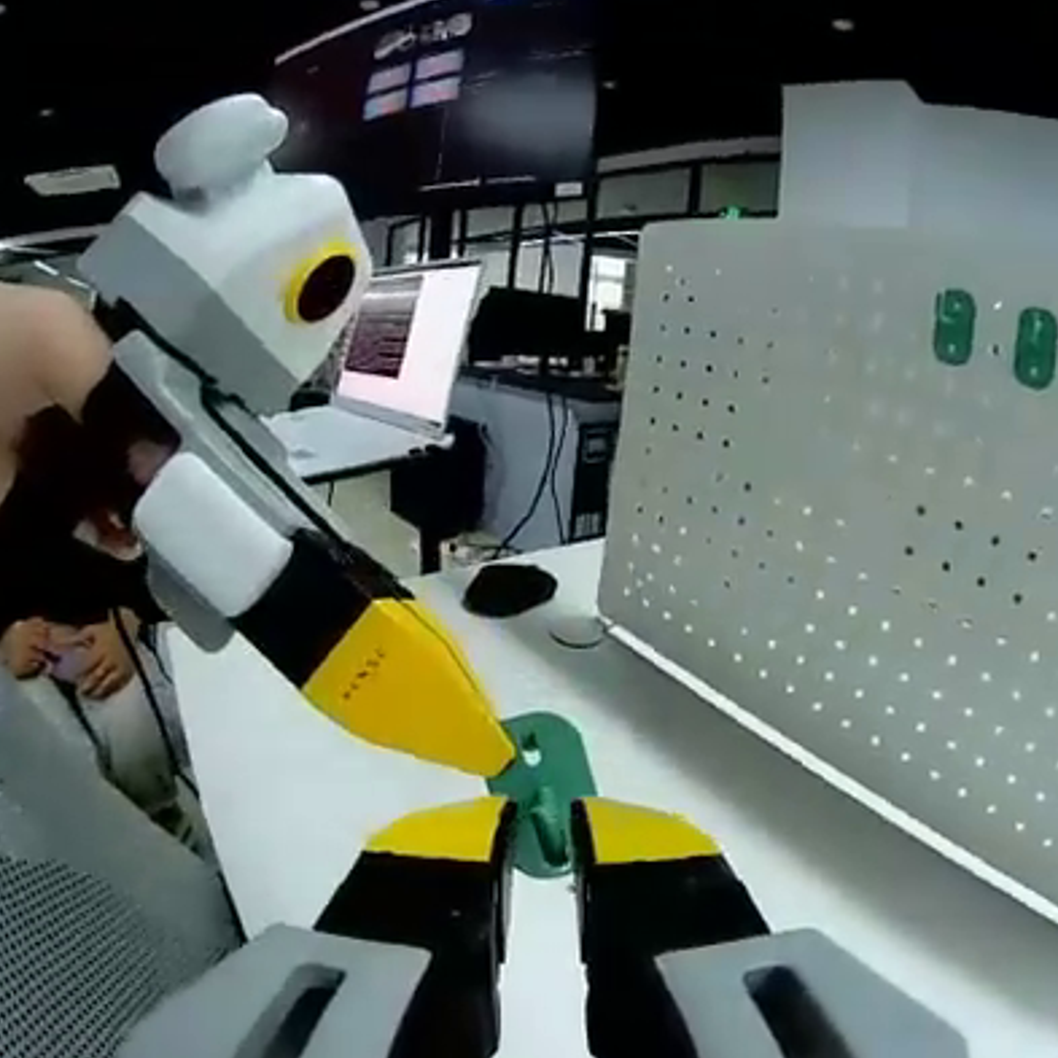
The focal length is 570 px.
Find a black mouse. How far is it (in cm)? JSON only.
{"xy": [504, 590], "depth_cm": 57.8}
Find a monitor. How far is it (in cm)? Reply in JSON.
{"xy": [413, 313], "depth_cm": 76.4}
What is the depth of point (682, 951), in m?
0.053
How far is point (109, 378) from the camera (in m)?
0.098
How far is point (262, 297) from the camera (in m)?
0.123
